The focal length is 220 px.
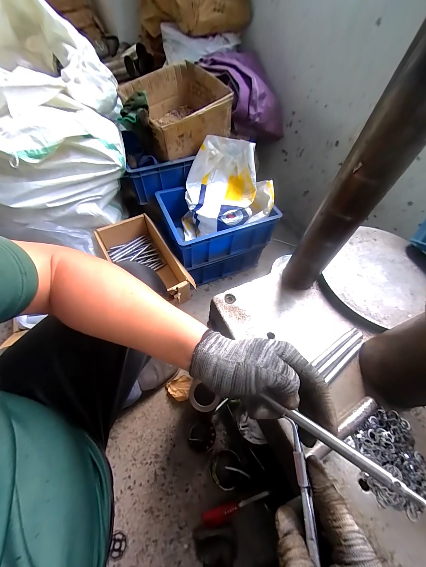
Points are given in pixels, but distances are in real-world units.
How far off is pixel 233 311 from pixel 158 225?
2.077 feet

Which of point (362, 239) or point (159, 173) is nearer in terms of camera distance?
point (362, 239)

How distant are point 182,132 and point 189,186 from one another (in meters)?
0.18

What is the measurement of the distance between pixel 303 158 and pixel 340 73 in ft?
0.96

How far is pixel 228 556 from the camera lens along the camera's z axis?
52.8 centimetres

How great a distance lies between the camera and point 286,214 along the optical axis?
1167 millimetres

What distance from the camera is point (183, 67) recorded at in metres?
0.77

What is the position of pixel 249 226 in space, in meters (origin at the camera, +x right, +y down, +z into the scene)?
(0.126, -0.198, 0.786)

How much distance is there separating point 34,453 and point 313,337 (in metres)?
0.42

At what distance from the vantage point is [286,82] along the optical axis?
0.93 m

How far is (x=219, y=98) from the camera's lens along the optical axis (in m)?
0.73

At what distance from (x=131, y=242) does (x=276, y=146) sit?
2.749ft

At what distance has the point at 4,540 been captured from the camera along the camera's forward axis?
0.19 m

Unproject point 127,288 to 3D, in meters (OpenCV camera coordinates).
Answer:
(-0.111, 0.007, 0.294)

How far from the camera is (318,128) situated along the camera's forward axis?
0.90 meters

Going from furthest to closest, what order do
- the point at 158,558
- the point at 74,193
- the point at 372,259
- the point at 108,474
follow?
1. the point at 74,193
2. the point at 158,558
3. the point at 372,259
4. the point at 108,474

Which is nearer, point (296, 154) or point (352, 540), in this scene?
point (352, 540)

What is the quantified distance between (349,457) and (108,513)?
0.34 m

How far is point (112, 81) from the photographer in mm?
738

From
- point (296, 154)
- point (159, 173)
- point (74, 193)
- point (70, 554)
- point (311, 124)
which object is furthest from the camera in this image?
point (296, 154)

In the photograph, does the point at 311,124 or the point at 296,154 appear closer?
the point at 311,124

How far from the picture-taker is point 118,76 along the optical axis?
109.0 cm

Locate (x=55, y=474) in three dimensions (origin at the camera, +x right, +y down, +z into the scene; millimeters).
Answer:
(-182, 221, 259)
